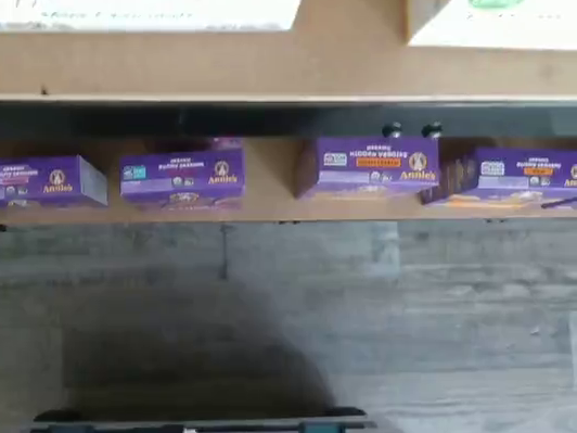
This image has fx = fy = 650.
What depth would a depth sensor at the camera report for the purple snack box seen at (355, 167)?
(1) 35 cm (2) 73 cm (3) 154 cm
2
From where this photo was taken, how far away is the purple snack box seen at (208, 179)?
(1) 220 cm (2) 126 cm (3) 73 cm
3
